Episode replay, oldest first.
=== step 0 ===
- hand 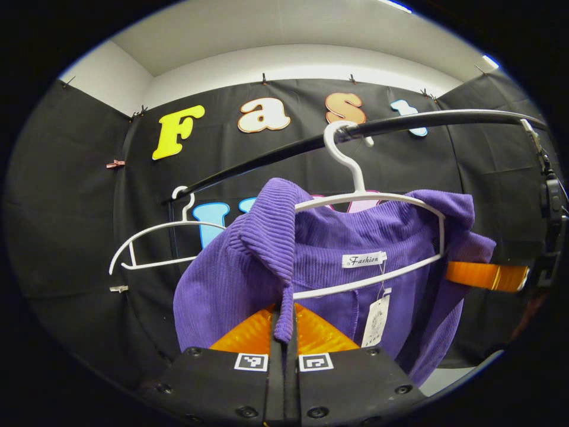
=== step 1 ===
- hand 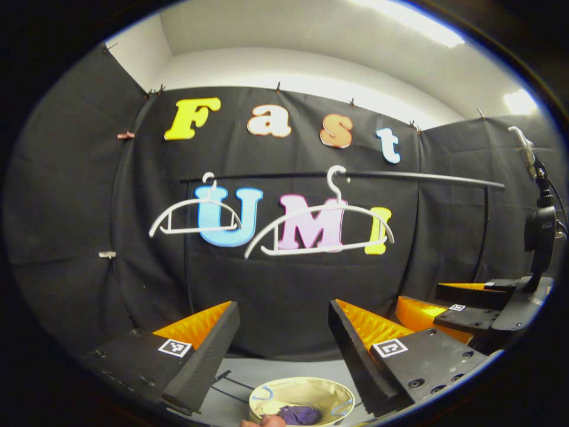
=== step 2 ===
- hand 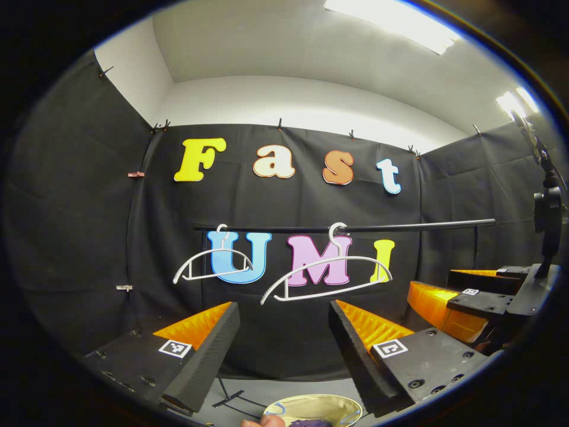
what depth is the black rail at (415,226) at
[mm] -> 327 mm
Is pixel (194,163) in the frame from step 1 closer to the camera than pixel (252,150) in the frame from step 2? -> yes
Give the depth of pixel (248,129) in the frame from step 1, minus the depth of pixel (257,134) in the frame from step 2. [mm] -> -179 mm
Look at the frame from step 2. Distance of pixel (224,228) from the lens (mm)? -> 583 mm
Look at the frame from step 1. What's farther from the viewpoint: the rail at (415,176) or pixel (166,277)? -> pixel (166,277)
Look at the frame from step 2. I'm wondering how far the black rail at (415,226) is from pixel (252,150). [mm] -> 945 mm
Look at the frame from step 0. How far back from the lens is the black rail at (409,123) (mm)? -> 128 mm
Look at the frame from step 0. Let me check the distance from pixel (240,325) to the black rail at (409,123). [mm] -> 230 mm
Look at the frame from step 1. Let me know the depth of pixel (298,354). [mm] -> 884 mm
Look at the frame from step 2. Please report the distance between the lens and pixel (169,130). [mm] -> 980 mm
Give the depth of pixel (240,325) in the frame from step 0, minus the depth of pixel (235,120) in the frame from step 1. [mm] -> -763 mm
